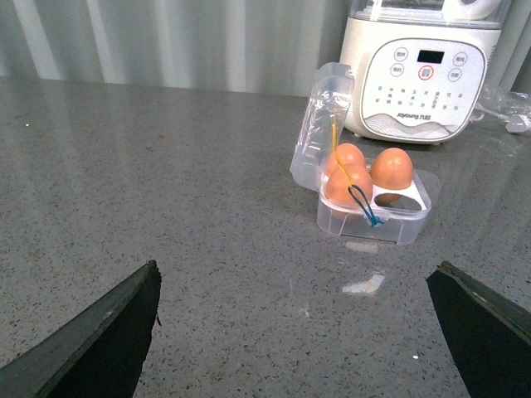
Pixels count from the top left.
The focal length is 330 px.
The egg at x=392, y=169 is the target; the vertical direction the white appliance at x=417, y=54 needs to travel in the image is down.
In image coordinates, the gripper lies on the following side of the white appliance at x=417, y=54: left.
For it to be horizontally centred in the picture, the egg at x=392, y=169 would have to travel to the left.
